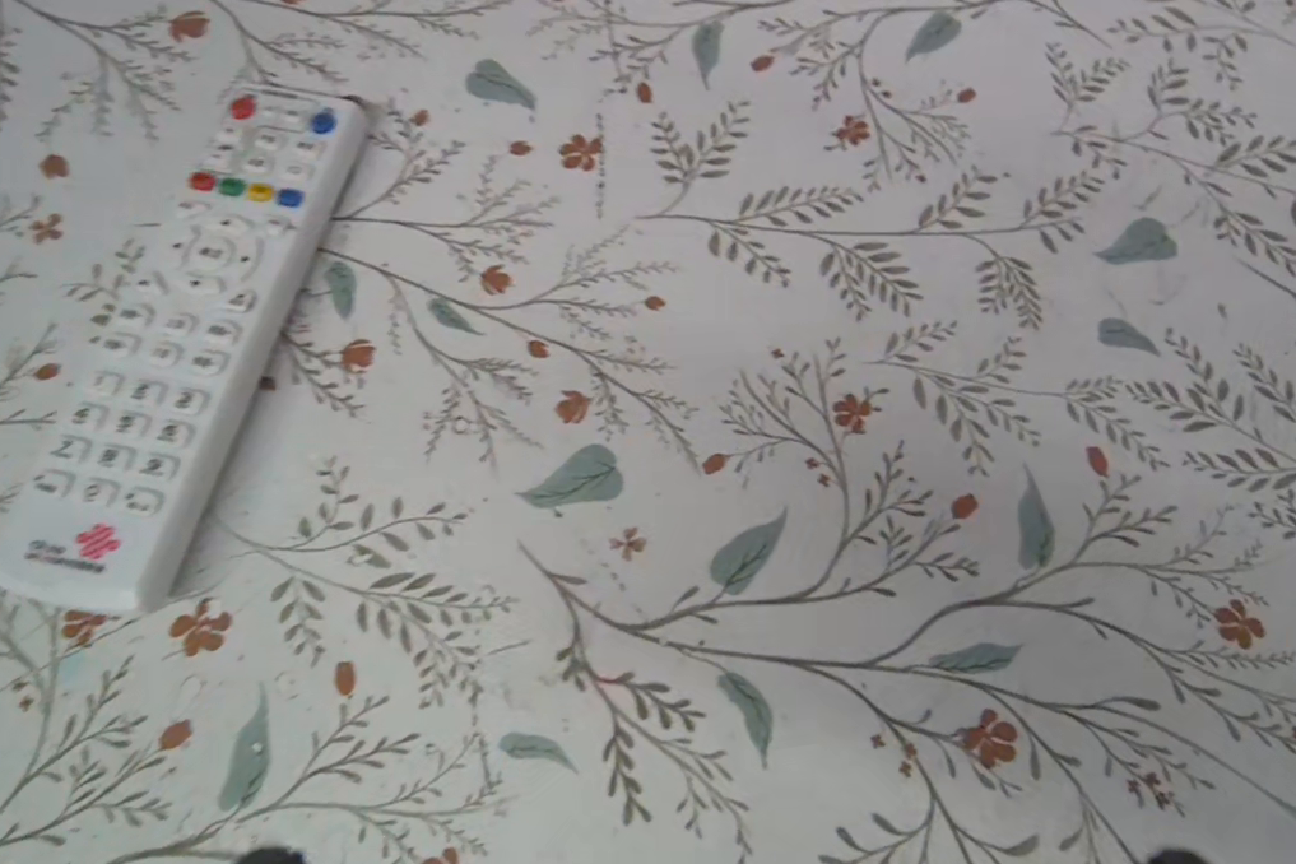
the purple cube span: No purple cube in view
